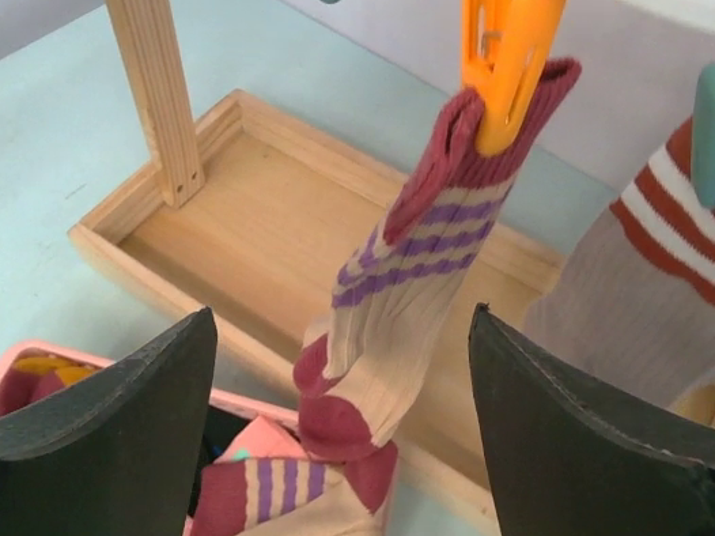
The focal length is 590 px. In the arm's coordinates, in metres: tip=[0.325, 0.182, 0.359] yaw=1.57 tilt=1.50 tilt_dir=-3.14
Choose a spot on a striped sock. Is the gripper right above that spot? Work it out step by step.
Striped sock: pixel (419, 260)
Going straight down, the gripper lands at: (331, 522)
Offset right in the image ≈ 0.030 m
Offset up in the image ≈ 0.054 m
Image right, in the arm's axes = (cos(yaw), sin(yaw)) = (cos(1.57), sin(1.57)) = (0.001, 1.000)
Image up, in the arm's axes = (-sin(yaw), cos(yaw)) = (-1.000, 0.001)
Move = offset right × image right + offset up × image up = 0.030 × (0.001, 1.000) + 0.054 × (-1.000, 0.001) = (-0.054, 0.030) m
Target = tip + move = (0.325, 0.182) + (-0.054, 0.030) = (0.271, 0.212) m
Distance to move = √((-0.054)² + 0.030²) = 0.062 m
Lined up (within 0.02 m)? 0.062 ≥ 0.02, so no
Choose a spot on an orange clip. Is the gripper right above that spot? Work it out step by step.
Orange clip: pixel (500, 36)
Going straight down, the gripper lands at: (331, 522)
Offset right in the image ≈ 0.041 m
Offset up in the image ≈ 0.065 m
Image right, in the arm's axes = (cos(yaw), sin(yaw)) = (cos(1.57), sin(1.57)) = (0.001, 1.000)
Image up, in the arm's axes = (-sin(yaw), cos(yaw)) = (-1.000, 0.001)
Move = offset right × image right + offset up × image up = 0.041 × (0.001, 1.000) + 0.065 × (-1.000, 0.001) = (-0.065, 0.041) m
Target = tip + move = (0.325, 0.182) + (-0.065, 0.041) = (0.260, 0.223) m
Distance to move = √((-0.065)² + 0.041²) = 0.077 m
Lined up (within 0.02 m)? 0.077 ≥ 0.02, so no
